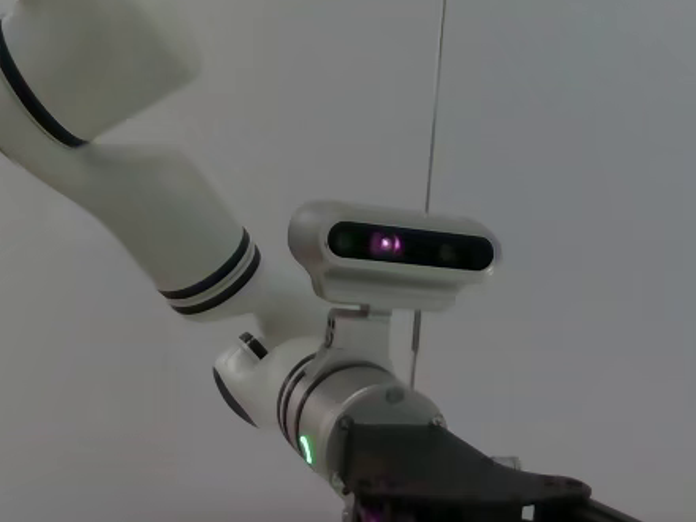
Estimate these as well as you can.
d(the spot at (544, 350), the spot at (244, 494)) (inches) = 12
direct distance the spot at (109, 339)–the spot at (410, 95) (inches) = 13
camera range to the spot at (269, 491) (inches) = 33
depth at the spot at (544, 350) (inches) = 33
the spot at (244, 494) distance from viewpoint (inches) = 33
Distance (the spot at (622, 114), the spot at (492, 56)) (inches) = 5
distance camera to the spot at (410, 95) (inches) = 32
